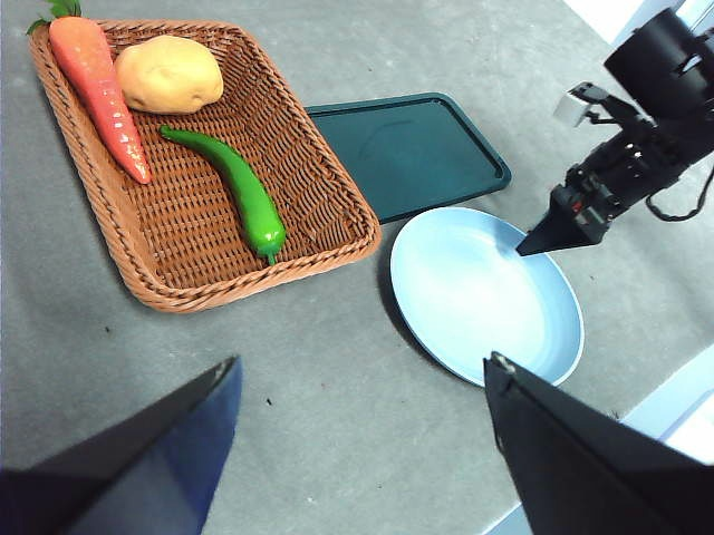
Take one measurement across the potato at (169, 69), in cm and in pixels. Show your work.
Physical span ≈ 6.4 cm
Opposite edges: (169, 36), (169, 113)
Span in the image = 113 − 36 = 77 px
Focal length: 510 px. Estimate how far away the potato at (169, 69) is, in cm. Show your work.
Distance = focal length × physical span / span in the image = 510 × 6.4 / 77 = 42.4 cm
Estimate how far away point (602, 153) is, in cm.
43.4
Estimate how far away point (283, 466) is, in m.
0.345
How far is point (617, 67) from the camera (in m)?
0.386
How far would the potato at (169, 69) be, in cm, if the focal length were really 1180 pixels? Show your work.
Distance = focal length × physical span / span in the image = 1180 × 6.4 / 77 = 98.1 cm
